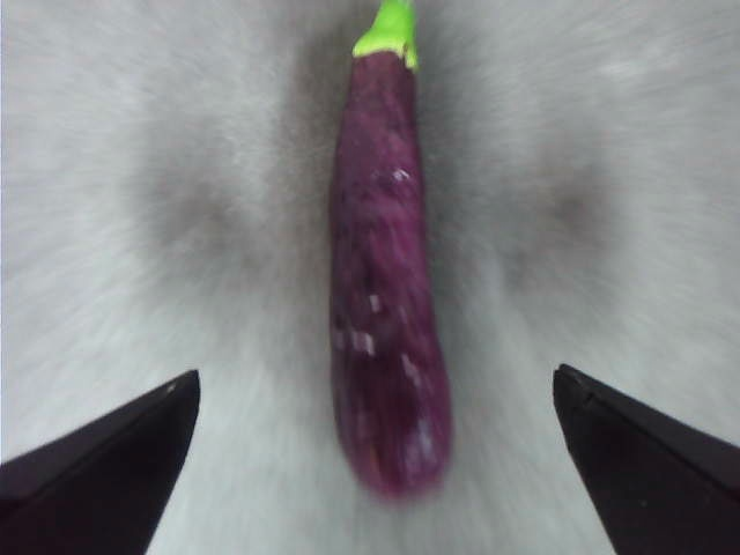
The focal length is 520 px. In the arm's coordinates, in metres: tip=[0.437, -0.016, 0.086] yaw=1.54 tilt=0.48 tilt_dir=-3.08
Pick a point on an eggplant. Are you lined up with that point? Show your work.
Eggplant: pixel (382, 301)
Going straight down, the gripper lands at: (385, 375)
Gap right in the picture ≈ -0.001 m
Gap up in the picture ≈ 0.024 m
Picture right, in the arm's axes = (cos(yaw), sin(yaw)) = (cos(1.54), sin(1.54)) = (0.031, 1.000)
Picture up, in the arm's axes = (-sin(yaw), cos(yaw)) = (-1.000, 0.031)
Move = gap right × picture right + gap up × picture up = -0.001 × (0.031, 1.000) + 0.024 × (-1.000, 0.031) = (-0.024, 0.000) m
Goal = tip + move = (0.437, -0.016) + (-0.024, 0.000) = (0.413, -0.016) m
Length of the move = √((-0.024)² + 0.000²) = 0.024 m
Lined up (within 0.02 m)? 0.024 ≥ 0.02, so no
